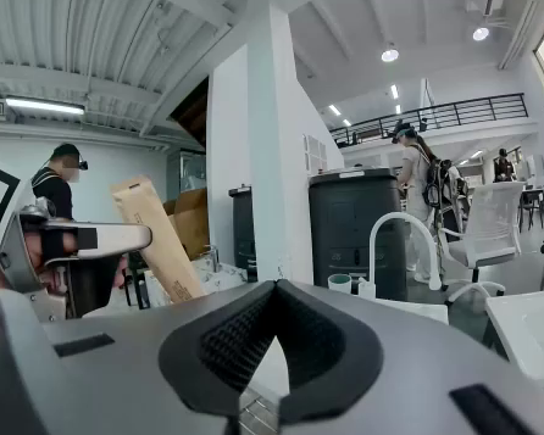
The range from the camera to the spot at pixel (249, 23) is 85.0 centimetres.
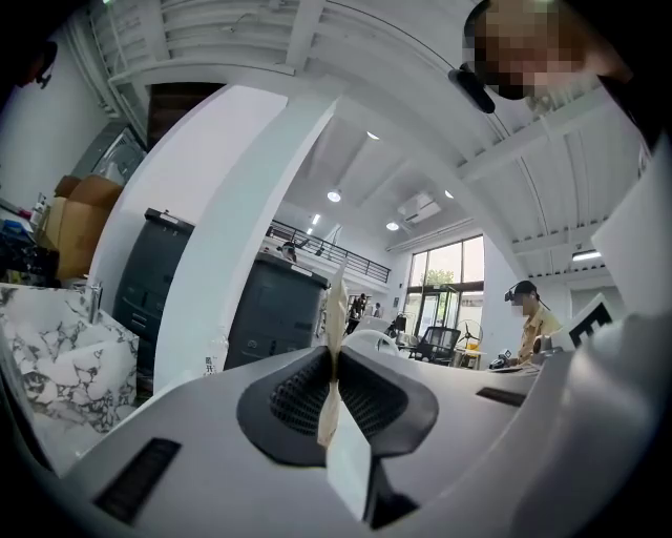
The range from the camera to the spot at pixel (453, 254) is 479.6 centimetres.
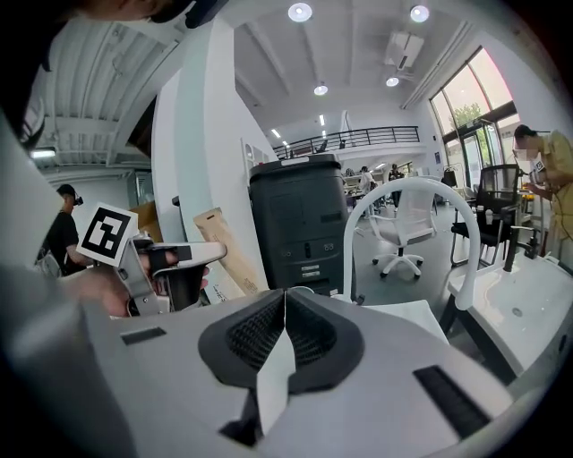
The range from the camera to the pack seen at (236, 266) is 20.6 centimetres.
